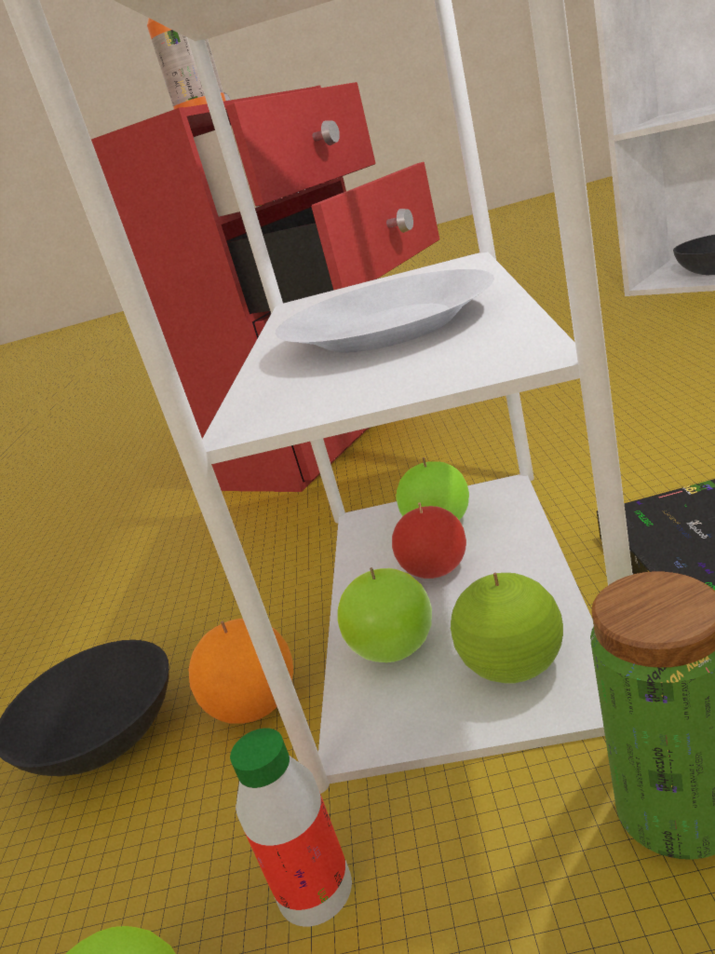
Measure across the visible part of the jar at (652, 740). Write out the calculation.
True span: about 15.6 cm
Endpoints: (652, 572), (652, 850)
Span in pixels = 850 - 572 = 278 px
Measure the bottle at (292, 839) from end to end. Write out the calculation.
True span: about 12.3 cm
Endpoints: (250, 731), (324, 921)
Span in pixels = sqrt((324 - 250)^2 + (921 - 731)^2) = 204 px
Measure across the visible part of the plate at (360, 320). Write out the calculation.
True span: about 14.8 cm
Endpoints: (287, 340), (490, 285)
Span in pixels = sqrt((490 - 287)^2 + (340 - 285)^2) = 210 px
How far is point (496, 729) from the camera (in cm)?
51.8
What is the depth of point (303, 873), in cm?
41.3
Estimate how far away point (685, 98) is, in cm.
137.2
